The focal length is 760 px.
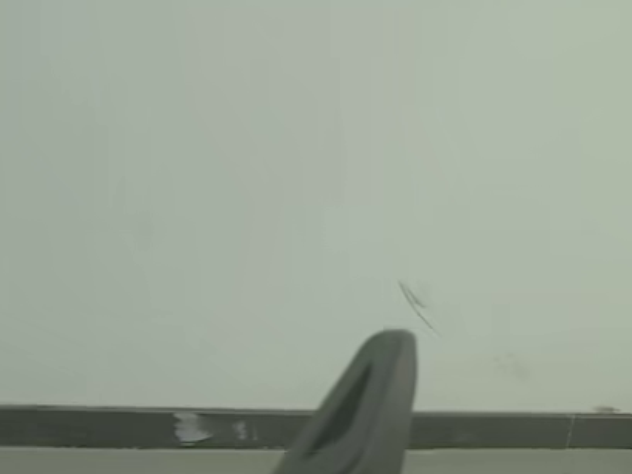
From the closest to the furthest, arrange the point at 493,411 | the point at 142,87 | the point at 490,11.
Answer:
1. the point at 490,11
2. the point at 142,87
3. the point at 493,411

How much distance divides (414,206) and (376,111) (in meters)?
0.08

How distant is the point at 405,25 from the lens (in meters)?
0.50

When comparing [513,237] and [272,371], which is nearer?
[513,237]

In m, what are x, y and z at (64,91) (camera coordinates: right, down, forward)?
(-0.156, -0.095, 0.568)

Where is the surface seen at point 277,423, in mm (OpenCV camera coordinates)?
(-31, 161, 697)

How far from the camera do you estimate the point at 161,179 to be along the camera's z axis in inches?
23.42

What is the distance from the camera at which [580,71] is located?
496 millimetres

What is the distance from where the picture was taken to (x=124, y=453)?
697 mm

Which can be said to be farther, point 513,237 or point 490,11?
point 513,237

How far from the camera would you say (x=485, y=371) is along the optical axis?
25.83 inches

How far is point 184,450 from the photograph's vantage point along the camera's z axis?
0.70m

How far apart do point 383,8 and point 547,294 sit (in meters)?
0.26

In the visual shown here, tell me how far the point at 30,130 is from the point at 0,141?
2.2 cm

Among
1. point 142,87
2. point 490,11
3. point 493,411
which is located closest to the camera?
point 490,11

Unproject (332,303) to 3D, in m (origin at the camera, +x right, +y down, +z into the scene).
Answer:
(0.014, 0.053, 0.635)

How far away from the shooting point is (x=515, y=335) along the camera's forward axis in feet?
2.07

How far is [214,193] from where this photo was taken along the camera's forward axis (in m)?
0.59

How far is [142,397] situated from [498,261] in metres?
0.33

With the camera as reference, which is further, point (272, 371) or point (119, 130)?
point (272, 371)

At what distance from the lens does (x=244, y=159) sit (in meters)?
0.57

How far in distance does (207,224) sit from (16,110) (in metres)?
0.14

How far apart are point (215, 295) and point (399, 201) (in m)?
0.17
